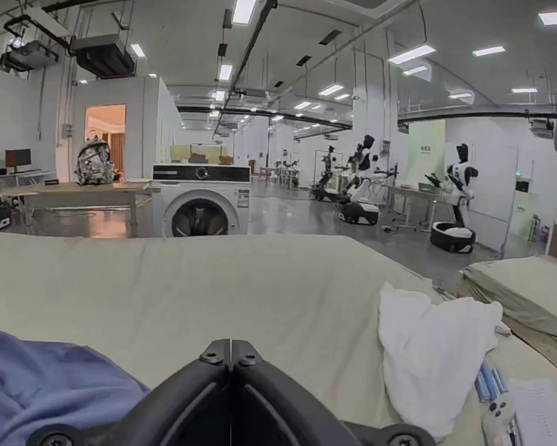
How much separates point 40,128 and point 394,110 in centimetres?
906.5

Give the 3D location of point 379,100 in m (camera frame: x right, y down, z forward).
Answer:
(2.868, -3.290, 6.100)

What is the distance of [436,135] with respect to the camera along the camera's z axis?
4135 millimetres

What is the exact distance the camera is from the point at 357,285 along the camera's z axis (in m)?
0.653

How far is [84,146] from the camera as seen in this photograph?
1.150 meters

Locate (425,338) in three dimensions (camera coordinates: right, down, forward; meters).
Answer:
(0.285, 0.208, 0.395)

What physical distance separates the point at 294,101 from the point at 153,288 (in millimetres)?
8367

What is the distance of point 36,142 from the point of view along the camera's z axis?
3740 millimetres

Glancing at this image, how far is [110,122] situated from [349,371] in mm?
7228

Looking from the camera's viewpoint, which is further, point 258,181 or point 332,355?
point 258,181

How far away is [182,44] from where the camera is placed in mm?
6380

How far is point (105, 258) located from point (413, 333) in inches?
32.36

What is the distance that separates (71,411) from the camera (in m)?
0.176

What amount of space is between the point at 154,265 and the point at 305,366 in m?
0.492

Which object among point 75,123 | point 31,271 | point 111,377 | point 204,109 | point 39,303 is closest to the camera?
point 111,377

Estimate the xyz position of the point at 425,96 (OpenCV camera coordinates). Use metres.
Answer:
(5.207, -4.234, 7.087)

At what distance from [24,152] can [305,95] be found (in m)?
8.086

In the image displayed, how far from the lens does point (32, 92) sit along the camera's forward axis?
3353 mm

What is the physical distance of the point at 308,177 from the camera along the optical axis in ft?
24.466

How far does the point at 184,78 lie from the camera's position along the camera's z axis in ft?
22.741

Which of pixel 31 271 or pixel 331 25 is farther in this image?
pixel 331 25

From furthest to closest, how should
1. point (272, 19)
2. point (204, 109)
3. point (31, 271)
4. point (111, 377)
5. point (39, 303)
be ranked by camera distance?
point (204, 109) > point (272, 19) > point (31, 271) > point (39, 303) > point (111, 377)

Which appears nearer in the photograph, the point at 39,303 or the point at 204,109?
the point at 39,303
